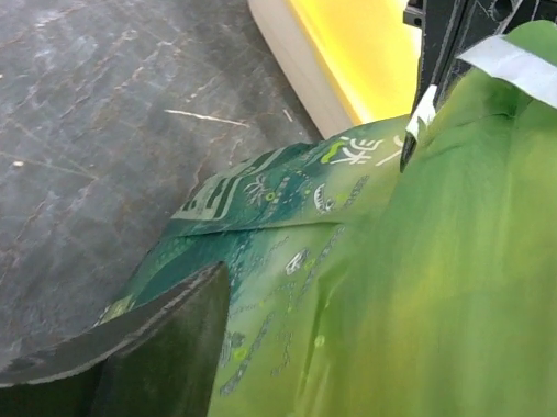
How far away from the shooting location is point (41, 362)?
8.4 centimetres

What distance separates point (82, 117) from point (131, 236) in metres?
0.087

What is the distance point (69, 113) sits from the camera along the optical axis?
34.4 centimetres

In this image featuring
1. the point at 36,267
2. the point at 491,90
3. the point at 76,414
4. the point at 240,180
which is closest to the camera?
the point at 76,414

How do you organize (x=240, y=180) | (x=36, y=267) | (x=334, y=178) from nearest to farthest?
1. (x=334, y=178)
2. (x=240, y=180)
3. (x=36, y=267)

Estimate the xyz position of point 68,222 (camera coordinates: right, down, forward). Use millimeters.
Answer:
(-133, 9, 328)

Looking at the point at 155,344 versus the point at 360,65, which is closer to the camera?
the point at 155,344

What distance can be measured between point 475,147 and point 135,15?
0.340 metres

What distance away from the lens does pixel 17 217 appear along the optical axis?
12.37 inches

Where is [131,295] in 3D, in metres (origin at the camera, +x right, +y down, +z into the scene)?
(-0.078, 0.047, 0.270)

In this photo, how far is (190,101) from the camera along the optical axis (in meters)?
0.391

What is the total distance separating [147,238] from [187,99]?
0.384 ft

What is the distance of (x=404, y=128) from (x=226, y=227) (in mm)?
104

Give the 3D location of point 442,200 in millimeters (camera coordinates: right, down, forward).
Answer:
(40, -2, 111)

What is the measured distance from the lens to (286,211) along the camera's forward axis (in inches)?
9.00

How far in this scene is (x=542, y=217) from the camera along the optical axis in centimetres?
8.7

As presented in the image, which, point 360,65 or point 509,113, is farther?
point 360,65

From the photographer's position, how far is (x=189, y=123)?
386mm

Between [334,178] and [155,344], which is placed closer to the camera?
[155,344]

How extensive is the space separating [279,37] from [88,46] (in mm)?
146

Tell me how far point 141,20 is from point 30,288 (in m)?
0.213

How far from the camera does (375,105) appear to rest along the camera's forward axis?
0.363 metres

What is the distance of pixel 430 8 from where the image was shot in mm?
195
